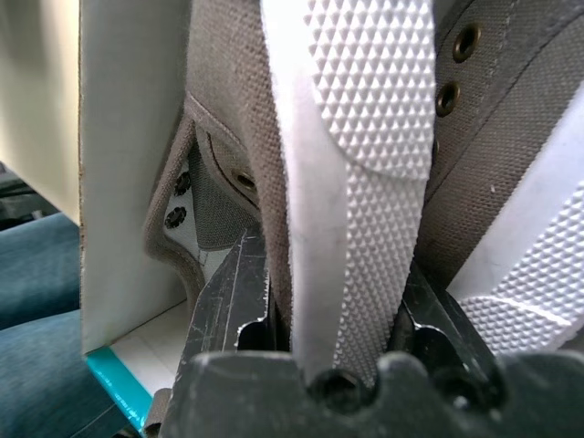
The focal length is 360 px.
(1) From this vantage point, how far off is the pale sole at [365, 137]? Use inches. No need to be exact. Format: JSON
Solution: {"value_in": 2}
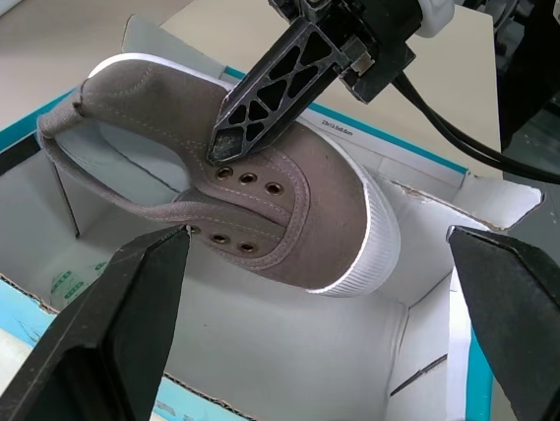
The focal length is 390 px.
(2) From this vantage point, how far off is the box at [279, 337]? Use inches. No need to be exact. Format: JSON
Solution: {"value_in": 9}
